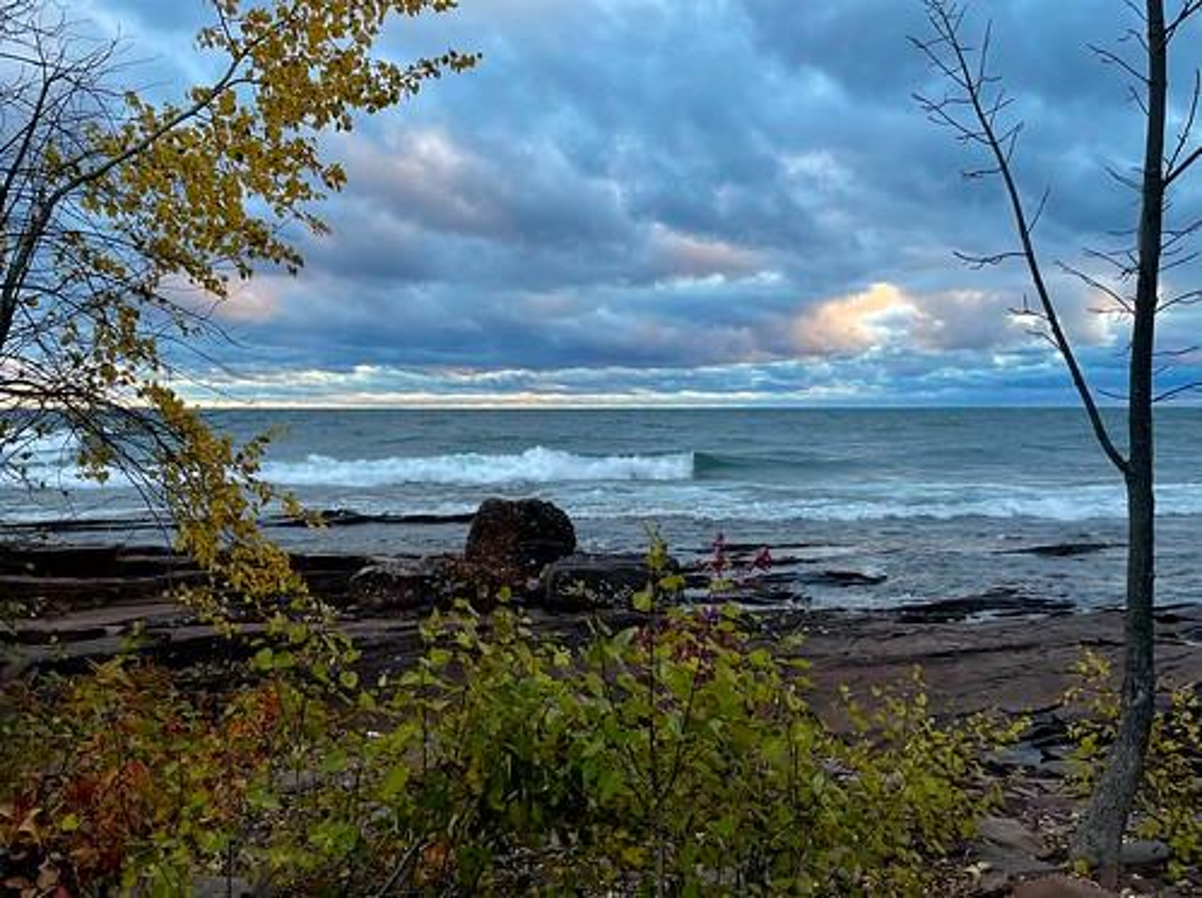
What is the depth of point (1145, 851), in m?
5.949
